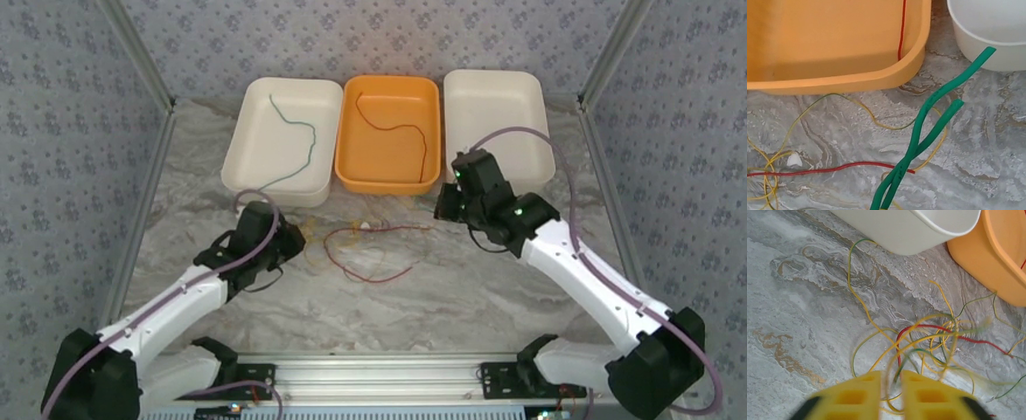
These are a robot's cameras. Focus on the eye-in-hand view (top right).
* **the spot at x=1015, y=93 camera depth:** 27.8 cm
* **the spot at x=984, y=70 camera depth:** 29.3 cm
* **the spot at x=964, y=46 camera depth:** 26.1 cm
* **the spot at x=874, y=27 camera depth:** 33.7 cm
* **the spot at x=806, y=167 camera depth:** 31.3 cm
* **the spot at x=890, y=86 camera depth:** 28.9 cm
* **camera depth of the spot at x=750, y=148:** 34.1 cm
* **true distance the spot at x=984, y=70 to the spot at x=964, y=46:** 4.7 cm
